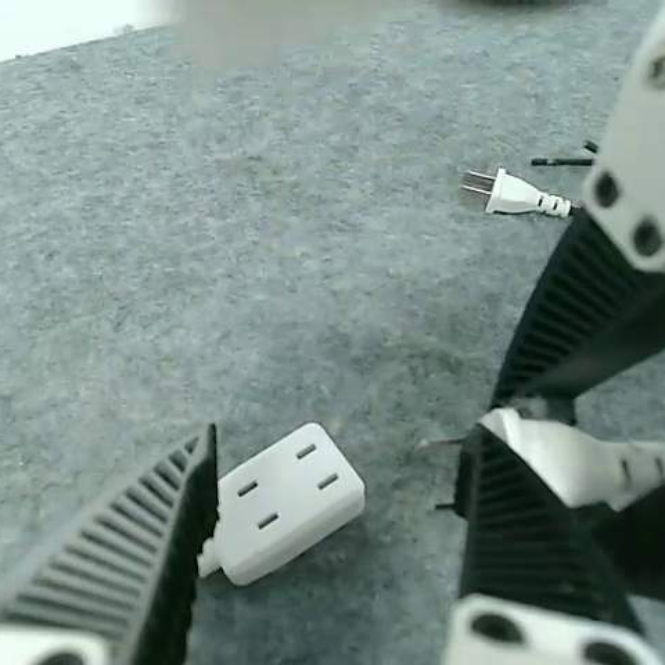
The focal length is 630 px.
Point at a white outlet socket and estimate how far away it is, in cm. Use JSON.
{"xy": [284, 502], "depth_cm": 17.3}
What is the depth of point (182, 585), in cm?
9.8
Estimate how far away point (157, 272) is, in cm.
23.1
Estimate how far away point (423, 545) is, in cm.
19.1
